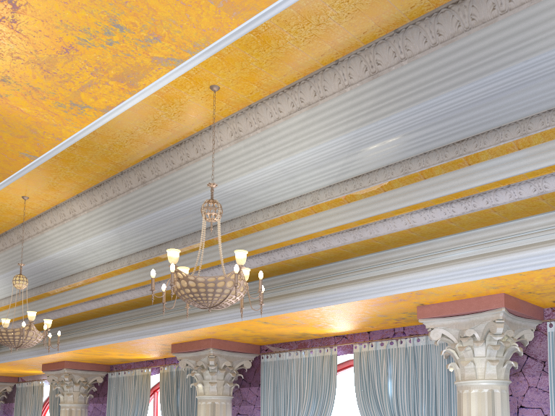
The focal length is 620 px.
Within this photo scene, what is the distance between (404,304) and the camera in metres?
6.95

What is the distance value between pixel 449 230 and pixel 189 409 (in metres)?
6.70

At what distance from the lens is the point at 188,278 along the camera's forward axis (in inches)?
206

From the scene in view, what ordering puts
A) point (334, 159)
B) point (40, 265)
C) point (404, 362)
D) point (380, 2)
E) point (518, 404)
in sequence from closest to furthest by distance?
1. point (380, 2)
2. point (334, 159)
3. point (518, 404)
4. point (404, 362)
5. point (40, 265)

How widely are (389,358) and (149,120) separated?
4.29 meters

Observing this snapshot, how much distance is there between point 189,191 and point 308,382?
3584mm

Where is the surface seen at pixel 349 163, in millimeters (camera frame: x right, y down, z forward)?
(691, -411, 6233)

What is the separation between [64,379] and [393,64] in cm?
1041

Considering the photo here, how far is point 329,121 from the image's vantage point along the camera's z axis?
5.95 m

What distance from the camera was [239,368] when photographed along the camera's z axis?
393 inches

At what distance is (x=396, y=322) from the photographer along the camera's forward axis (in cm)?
802

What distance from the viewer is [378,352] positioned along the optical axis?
839cm

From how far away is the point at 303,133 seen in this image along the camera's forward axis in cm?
616

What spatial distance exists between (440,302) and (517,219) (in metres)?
1.34

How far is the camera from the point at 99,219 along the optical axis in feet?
28.2

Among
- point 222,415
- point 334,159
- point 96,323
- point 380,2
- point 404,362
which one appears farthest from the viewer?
point 96,323

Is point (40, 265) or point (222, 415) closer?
point (222, 415)

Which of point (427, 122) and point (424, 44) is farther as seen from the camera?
point (427, 122)

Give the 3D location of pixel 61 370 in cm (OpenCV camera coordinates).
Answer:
(-456, 336, 1280)

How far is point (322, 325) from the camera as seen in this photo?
829 centimetres

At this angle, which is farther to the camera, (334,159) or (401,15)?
(334,159)

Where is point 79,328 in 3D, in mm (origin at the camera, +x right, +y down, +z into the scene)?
(-3701, 2218, 11489)

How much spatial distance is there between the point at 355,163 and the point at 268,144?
2.94ft
